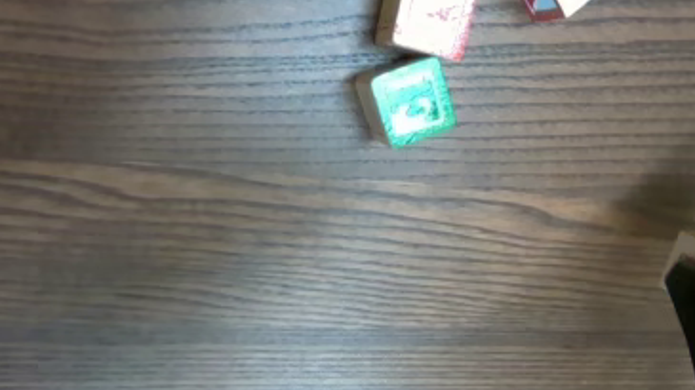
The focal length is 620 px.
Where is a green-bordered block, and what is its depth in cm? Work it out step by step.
Location: (406, 94)
Endpoints: (395, 68), (418, 140)
Span in the image = sqrt((418 - 395)**2 + (140 - 68)**2) = 76 px
Real span ~ 3.0 cm
Depth = focal length * real span / span in the image = 620 * 3.0 / 76 = 24.5 cm
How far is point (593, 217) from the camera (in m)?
0.322
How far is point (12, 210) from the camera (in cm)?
24.6
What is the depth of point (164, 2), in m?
0.238
